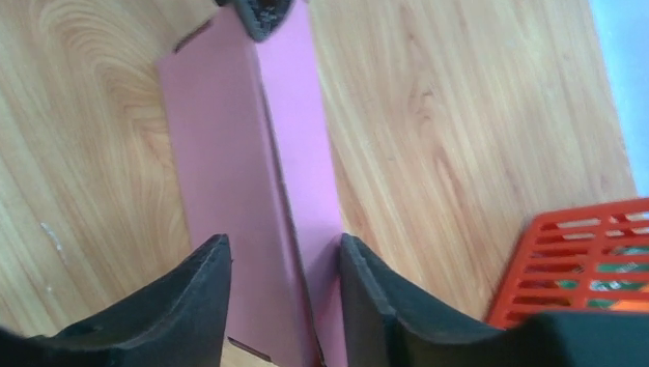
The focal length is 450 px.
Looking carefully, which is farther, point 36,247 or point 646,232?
point 646,232

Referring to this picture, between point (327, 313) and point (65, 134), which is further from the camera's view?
point (65, 134)

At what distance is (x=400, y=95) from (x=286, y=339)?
203mm

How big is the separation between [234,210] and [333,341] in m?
0.06

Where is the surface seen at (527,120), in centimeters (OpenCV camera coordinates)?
(17.9, -5.5, 41.5)

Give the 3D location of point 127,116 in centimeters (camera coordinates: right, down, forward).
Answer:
(-8.6, -2.9, 18.6)

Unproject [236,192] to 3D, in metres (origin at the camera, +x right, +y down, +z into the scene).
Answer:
(-0.032, 0.003, 0.159)

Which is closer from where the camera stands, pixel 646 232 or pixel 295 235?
pixel 295 235

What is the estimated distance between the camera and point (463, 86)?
35.4 cm

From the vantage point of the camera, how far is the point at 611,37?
554mm

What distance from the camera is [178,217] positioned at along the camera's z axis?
0.20 m

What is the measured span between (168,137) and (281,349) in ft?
0.35

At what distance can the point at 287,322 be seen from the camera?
144 mm

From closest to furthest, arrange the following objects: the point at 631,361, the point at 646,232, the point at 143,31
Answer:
the point at 631,361 < the point at 143,31 < the point at 646,232

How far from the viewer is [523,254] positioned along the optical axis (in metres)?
0.37

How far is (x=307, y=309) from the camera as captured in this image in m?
0.14

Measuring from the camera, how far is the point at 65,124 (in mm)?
169

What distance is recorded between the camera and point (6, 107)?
6.16 inches

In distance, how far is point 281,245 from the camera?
14.2cm

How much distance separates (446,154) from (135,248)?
0.757ft

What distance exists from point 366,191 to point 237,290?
129mm

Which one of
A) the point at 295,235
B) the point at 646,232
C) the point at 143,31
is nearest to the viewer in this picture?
the point at 295,235

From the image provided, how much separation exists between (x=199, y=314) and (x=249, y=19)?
0.08m
